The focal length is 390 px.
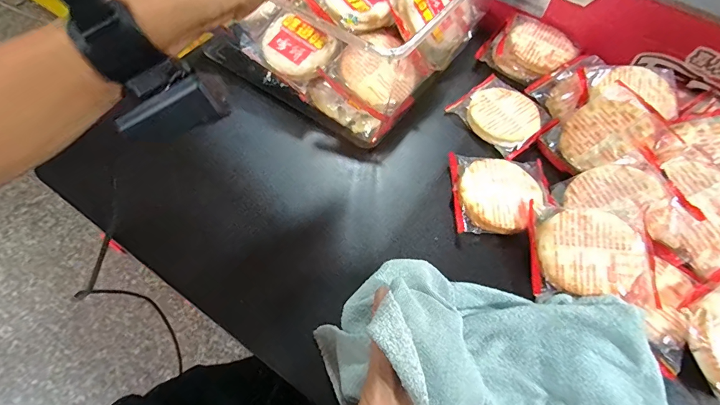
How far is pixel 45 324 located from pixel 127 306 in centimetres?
19.6

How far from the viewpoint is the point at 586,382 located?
0.921ft

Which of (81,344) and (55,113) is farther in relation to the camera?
(81,344)

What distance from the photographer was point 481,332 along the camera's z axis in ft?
1.019

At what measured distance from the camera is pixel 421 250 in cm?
36.7

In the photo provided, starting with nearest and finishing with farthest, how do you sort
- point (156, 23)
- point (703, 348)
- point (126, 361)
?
point (156, 23) < point (703, 348) < point (126, 361)

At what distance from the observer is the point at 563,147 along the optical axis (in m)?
0.406

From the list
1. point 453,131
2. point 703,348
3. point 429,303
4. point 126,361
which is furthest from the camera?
point 126,361

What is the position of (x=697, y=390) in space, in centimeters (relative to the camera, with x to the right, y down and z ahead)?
(27.2, 15.1, 31.2)

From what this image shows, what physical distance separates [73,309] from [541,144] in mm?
1158

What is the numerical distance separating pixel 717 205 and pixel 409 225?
0.879 ft

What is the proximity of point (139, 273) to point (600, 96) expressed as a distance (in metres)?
1.138

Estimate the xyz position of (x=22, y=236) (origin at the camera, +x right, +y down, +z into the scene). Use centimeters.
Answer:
(-96.7, 9.7, 110.9)

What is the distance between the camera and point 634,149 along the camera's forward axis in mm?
372

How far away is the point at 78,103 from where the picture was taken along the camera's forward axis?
24.0 centimetres

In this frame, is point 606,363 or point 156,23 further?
point 606,363

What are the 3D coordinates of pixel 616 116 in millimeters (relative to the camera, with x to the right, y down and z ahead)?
(255, -86, 385)

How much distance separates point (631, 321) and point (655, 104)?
245 millimetres

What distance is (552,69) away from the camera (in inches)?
17.86

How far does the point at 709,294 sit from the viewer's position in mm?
313

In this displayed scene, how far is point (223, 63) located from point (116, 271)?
864 millimetres

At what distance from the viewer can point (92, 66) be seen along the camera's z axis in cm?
22.9

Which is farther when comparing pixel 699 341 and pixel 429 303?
pixel 699 341
